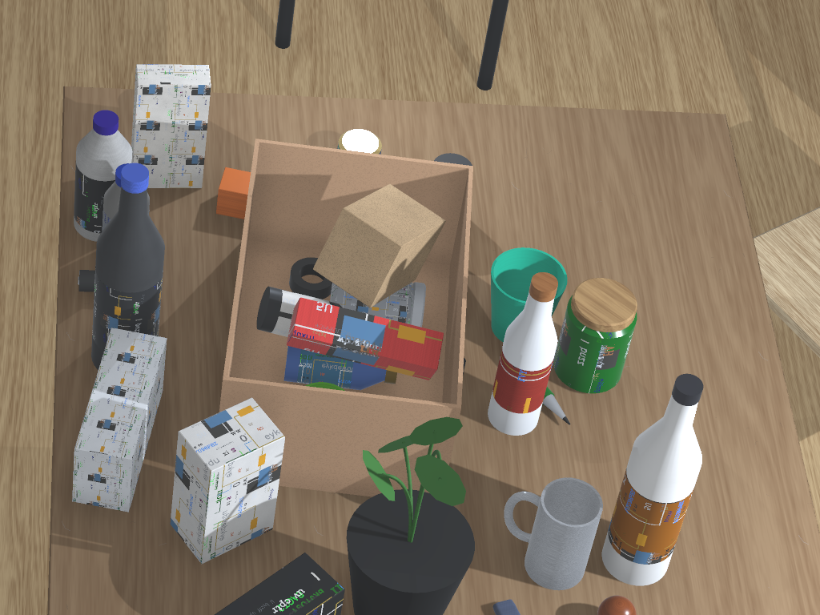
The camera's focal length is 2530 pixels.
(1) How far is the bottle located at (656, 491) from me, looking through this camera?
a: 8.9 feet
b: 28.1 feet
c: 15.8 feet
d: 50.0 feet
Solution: a
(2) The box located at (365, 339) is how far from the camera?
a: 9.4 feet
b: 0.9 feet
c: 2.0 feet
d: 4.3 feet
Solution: a
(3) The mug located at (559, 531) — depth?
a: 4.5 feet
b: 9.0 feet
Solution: b
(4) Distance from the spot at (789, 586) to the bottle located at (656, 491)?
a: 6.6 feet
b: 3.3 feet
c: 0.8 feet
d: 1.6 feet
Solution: c
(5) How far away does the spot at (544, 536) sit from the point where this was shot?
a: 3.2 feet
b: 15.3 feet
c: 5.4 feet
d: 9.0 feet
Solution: d
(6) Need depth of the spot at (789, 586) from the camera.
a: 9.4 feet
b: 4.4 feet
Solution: a
